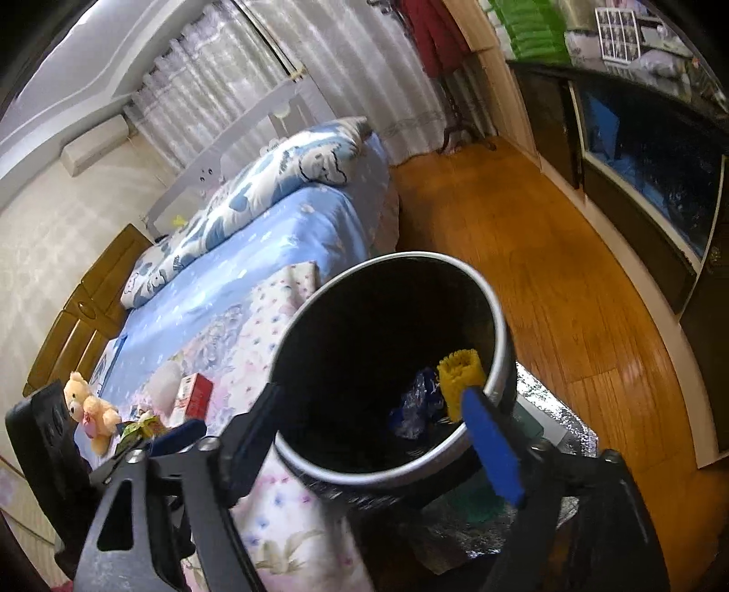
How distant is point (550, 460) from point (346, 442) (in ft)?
0.68

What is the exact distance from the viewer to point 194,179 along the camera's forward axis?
1.52 meters

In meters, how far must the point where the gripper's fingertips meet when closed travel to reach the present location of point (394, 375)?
0.19

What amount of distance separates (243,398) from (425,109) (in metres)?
2.24

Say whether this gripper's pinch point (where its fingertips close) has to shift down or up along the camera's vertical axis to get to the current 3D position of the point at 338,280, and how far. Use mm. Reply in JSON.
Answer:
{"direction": "up", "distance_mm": 69}

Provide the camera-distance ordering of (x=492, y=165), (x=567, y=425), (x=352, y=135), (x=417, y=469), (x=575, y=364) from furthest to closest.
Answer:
(x=492, y=165) → (x=352, y=135) → (x=575, y=364) → (x=567, y=425) → (x=417, y=469)

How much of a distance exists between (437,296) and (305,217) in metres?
0.53

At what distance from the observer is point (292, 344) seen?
0.870 feet

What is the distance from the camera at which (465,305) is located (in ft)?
0.78

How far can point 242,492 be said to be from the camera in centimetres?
6.6

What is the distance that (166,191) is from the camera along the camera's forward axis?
158.7cm

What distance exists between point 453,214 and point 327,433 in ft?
4.30

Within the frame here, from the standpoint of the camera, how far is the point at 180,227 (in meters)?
1.67

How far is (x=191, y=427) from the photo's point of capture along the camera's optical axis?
0.18 meters

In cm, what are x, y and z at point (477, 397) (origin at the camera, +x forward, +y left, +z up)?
(10.1, -4.2, -3.3)

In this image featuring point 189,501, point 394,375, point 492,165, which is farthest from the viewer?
point 492,165

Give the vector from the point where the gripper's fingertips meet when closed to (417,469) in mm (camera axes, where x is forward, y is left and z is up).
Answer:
(3, -24, -47)

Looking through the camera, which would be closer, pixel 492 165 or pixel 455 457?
pixel 455 457

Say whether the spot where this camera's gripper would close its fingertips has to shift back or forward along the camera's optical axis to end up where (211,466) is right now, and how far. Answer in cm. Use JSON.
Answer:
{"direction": "back", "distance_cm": 6.6}

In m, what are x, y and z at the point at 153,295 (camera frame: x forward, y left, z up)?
(1.372, 1.358, 0.112)

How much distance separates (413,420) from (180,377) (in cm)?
38.3

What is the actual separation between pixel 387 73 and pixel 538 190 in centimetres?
140.4

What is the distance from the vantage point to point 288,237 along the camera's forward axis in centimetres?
61.8

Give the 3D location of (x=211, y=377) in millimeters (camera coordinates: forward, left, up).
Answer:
(353, 231, -93)

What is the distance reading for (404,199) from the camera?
64.33 inches

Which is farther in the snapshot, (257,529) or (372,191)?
(372,191)

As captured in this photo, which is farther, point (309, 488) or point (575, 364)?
point (575, 364)
